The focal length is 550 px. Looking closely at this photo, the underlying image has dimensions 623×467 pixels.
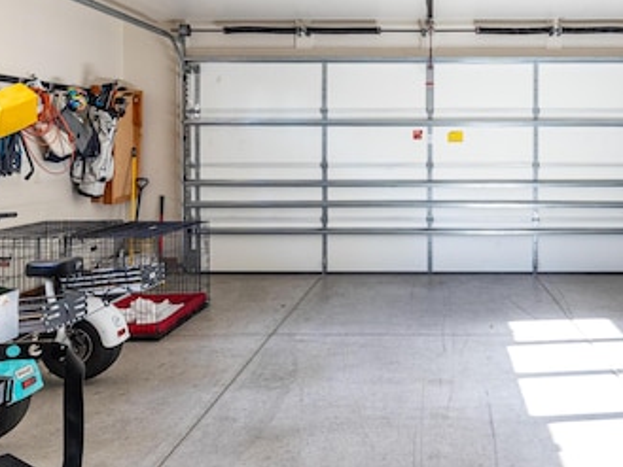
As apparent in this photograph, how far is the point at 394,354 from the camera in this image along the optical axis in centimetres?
364

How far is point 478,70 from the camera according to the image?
18.6ft

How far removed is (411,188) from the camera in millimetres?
5995

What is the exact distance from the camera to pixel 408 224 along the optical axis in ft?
19.9

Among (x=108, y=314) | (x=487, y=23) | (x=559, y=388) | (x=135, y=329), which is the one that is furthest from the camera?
(x=487, y=23)

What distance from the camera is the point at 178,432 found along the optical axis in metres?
2.89

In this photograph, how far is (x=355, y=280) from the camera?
5.95 m

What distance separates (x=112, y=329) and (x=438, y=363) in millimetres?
1894

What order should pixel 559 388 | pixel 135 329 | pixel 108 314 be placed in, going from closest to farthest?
pixel 559 388 < pixel 108 314 < pixel 135 329

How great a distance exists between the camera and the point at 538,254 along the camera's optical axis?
577 centimetres

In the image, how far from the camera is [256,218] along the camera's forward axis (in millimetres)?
6432

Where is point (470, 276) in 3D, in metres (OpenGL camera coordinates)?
(1.75, -0.48, -5.85)

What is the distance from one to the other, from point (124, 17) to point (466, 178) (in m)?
3.74

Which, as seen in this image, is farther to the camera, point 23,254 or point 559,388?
point 23,254

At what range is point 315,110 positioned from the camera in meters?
6.12

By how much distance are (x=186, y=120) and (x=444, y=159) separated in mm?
2883

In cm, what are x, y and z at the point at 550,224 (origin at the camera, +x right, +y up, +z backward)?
(264, 9, -570)

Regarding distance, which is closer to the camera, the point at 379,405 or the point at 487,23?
the point at 379,405

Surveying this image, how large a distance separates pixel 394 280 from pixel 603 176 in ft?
8.40

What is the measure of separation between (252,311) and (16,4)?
10.7 feet

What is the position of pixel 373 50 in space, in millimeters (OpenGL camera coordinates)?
(706, 2058, -5973)

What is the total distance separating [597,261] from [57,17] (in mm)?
5960

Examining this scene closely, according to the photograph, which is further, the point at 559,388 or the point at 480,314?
the point at 480,314
